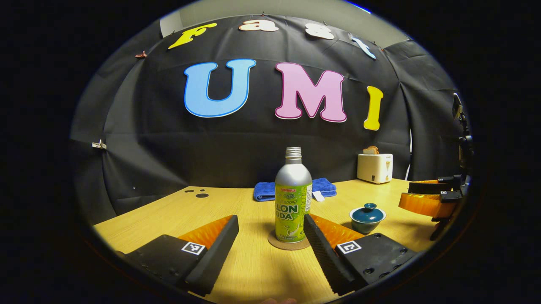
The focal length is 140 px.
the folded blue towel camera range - 458 millimeters
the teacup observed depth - 174 millimeters
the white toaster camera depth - 516 millimeters
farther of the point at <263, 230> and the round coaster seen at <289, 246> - the point at <263, 230>
